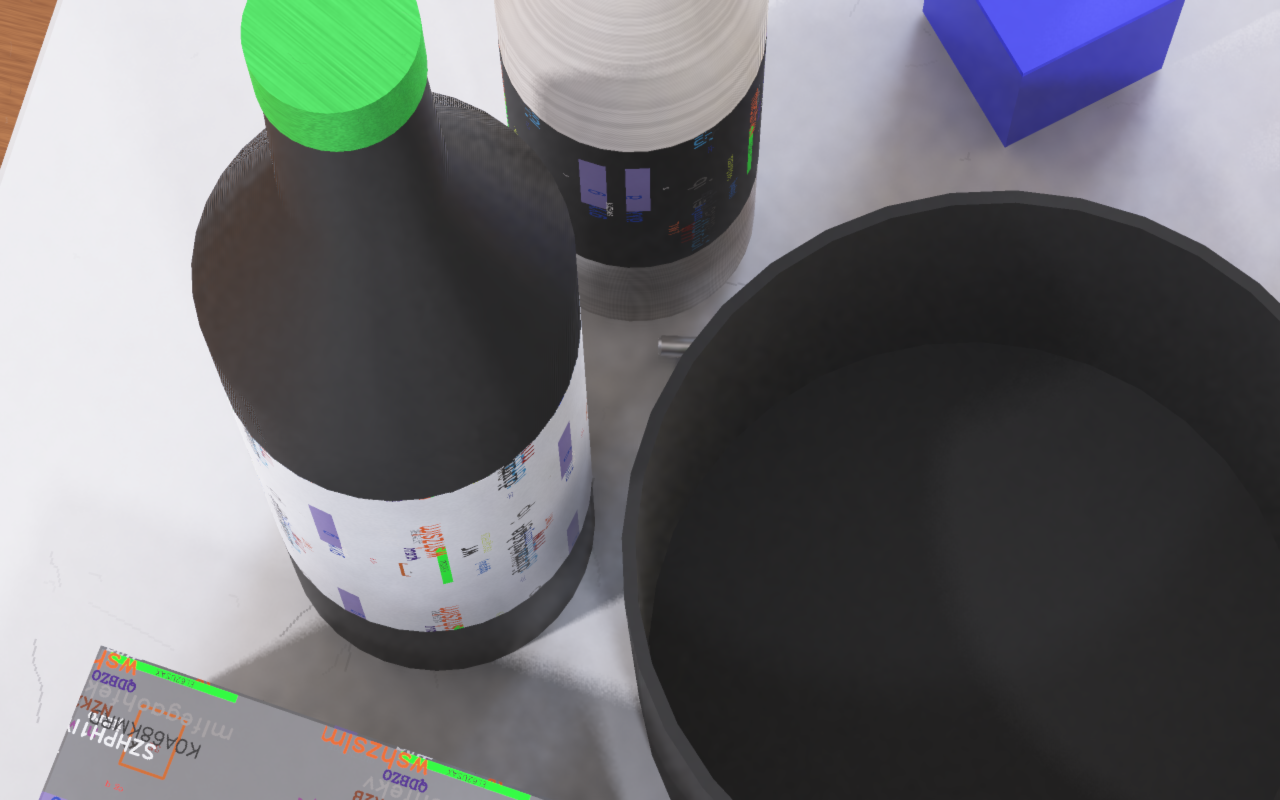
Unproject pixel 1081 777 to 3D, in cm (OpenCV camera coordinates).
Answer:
(10.6, 9.1, 84.4)

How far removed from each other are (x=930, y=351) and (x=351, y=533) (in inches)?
7.59

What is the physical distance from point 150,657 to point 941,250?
0.22 meters

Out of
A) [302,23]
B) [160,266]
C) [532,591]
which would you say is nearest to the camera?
[302,23]

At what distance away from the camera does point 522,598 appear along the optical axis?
81.8 cm

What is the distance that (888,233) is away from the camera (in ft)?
2.62

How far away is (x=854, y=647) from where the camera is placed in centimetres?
85.4

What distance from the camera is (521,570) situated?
796mm

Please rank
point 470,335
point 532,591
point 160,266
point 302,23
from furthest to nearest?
1. point 160,266
2. point 532,591
3. point 470,335
4. point 302,23

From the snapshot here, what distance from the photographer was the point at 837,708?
2.787ft

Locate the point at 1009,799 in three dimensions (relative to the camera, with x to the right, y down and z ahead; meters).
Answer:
(0.089, 0.096, 0.842)

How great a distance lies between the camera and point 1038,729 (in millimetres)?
848

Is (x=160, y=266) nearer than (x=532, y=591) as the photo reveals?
No

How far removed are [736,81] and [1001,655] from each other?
0.565 feet

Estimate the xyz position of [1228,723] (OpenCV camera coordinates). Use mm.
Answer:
(142, 78, 848)

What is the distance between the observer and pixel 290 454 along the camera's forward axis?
70.1 cm

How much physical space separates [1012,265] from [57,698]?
0.25 metres

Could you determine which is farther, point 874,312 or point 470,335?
point 874,312

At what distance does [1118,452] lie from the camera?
0.87 metres

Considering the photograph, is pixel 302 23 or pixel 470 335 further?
pixel 470 335

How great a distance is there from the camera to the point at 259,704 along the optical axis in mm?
782

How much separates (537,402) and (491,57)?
22.6 centimetres

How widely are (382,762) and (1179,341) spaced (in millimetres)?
215
